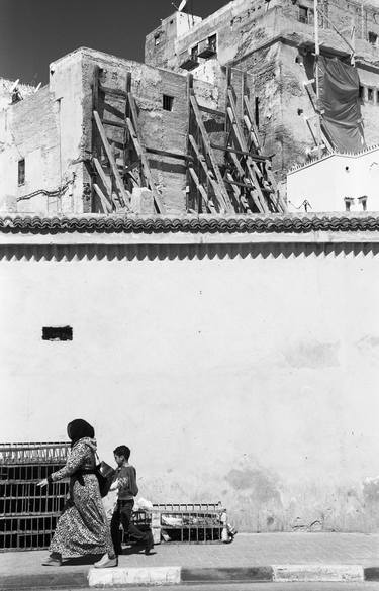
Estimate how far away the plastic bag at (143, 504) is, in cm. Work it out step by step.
Edge pixels: (134, 506), (153, 506)
Physical size ≈ 22.5 cm
Apparent size = 153 − 134 = 19 px
Focal length ≈ 740 px
Depth = focal length × physical size / apparent size = 740 × 22.5 / 19 = 876.3 cm
